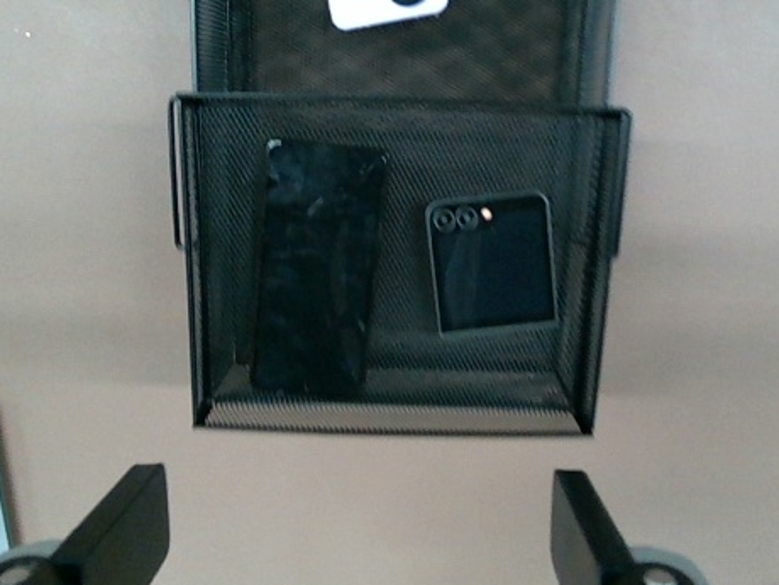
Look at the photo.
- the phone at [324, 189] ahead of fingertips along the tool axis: 22.7 centimeters
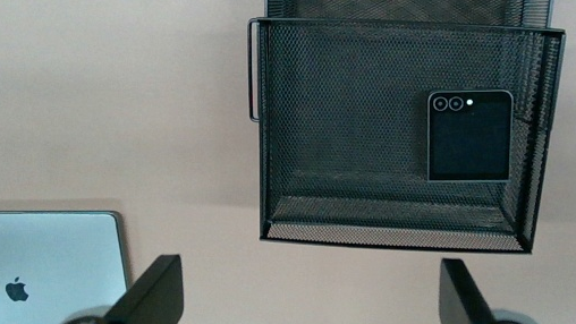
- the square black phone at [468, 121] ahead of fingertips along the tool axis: 21.5 centimeters
